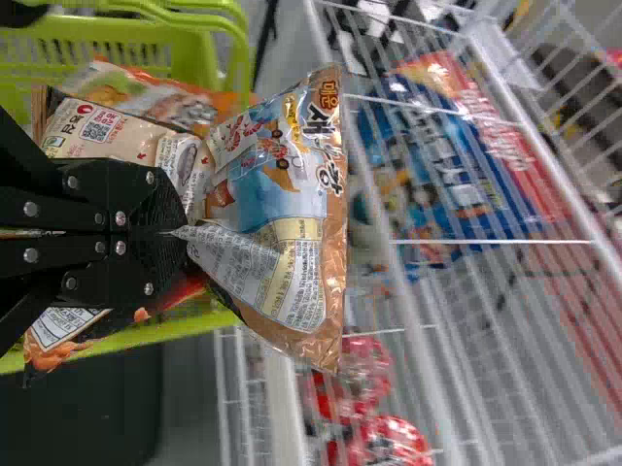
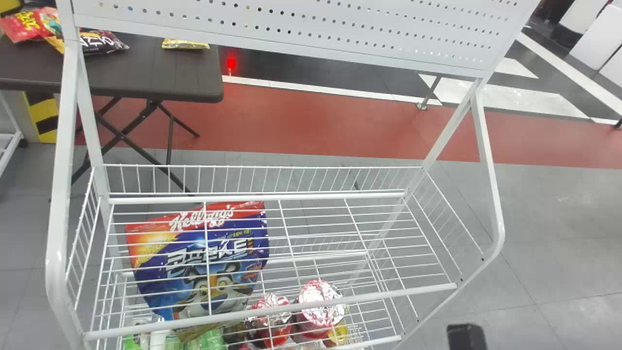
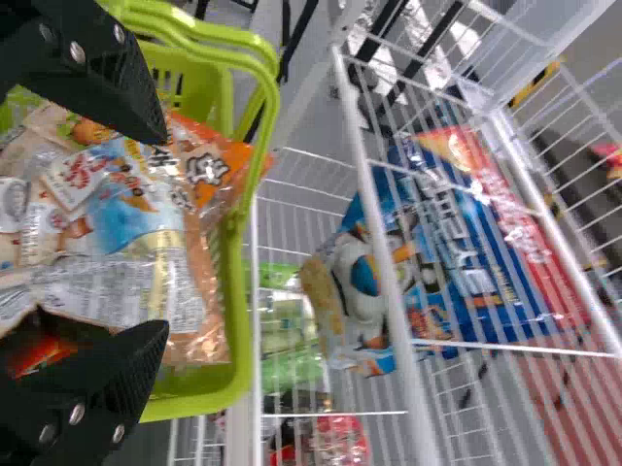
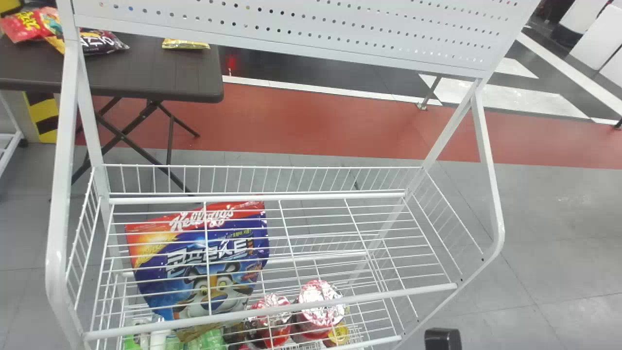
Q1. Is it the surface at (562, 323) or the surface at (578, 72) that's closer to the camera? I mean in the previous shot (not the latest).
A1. The surface at (562, 323) is closest.

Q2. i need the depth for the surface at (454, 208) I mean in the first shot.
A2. Depth: 42.5cm.

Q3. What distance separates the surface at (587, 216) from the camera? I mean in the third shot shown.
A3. Maybe 105.2cm.

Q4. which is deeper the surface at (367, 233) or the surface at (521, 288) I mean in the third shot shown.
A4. The surface at (367, 233), it's more distant.

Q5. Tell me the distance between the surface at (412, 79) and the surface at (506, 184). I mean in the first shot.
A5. Just about 17.6cm.

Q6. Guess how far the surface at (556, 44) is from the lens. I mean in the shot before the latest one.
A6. Roughly 45.7cm.

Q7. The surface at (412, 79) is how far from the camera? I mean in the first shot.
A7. I'd estimate 48.3cm.

